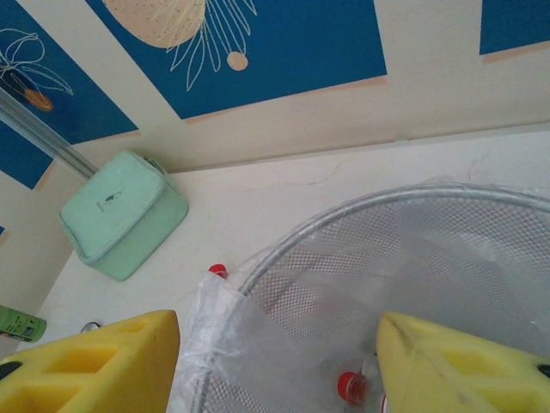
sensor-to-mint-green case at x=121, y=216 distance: 670 mm
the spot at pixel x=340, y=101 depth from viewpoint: 586 mm
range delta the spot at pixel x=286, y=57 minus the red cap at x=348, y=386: 179 mm
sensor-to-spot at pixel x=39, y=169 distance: 833 mm
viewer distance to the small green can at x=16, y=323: 659 mm
